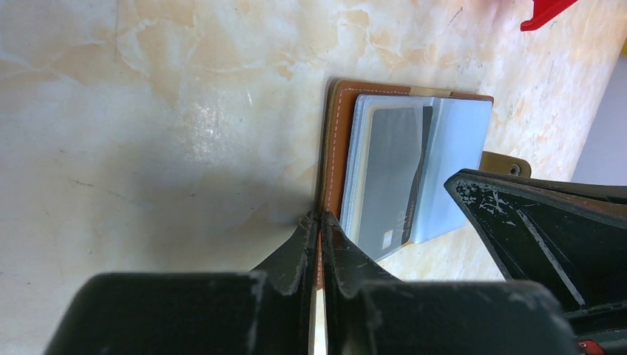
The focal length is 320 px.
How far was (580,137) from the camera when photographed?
1.819 ft

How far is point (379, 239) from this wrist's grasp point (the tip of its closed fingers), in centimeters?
5.2

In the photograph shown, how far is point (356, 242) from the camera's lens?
169 millimetres

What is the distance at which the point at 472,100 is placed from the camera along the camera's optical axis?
215mm

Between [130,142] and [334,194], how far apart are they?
0.289 ft

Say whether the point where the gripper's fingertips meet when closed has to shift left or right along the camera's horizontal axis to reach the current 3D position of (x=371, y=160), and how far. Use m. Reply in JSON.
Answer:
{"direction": "right", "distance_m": 0.026}

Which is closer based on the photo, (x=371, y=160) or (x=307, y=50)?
(x=307, y=50)

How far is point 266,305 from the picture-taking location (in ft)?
0.12

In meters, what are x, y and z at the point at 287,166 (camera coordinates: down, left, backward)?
(-0.005, 0.013, -0.134)

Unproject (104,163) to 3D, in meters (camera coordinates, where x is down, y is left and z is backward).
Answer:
(-0.004, 0.060, -0.089)

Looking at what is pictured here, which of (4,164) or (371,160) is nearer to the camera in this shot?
(4,164)

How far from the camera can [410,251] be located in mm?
234

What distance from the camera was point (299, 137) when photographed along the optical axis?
133 mm

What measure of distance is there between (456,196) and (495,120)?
0.14 meters

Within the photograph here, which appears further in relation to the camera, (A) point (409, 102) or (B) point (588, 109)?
(B) point (588, 109)

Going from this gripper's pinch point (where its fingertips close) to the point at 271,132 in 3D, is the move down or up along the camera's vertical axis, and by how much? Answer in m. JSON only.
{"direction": "up", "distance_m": 0.037}

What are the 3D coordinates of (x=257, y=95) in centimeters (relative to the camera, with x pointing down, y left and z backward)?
(-2.9, 2.2, -11.5)

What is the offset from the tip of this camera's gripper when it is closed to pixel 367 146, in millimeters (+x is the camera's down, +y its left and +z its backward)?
(-34, -23, -2)

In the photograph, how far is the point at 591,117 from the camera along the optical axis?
0.57 m

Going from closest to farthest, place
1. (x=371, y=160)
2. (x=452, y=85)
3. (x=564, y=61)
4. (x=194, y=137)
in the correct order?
1. (x=194, y=137)
2. (x=371, y=160)
3. (x=452, y=85)
4. (x=564, y=61)

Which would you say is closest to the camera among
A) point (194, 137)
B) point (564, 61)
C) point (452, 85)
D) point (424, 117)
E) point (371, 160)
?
point (194, 137)

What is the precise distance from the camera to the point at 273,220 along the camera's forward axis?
13.7 centimetres

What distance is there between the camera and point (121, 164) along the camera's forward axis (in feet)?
0.30

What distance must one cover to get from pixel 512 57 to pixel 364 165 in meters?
0.19

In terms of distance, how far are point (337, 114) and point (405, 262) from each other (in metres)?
0.14

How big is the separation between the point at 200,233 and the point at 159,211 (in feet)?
0.06
